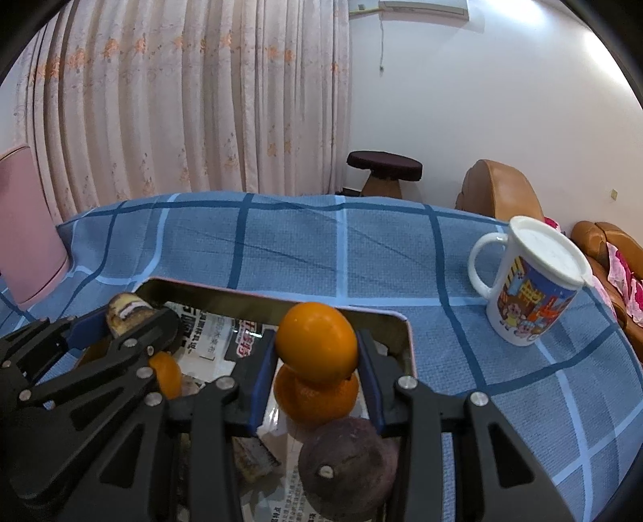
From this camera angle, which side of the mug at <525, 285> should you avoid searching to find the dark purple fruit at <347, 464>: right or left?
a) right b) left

a) right

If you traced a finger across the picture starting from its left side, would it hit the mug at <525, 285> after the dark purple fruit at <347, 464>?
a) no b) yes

b) yes

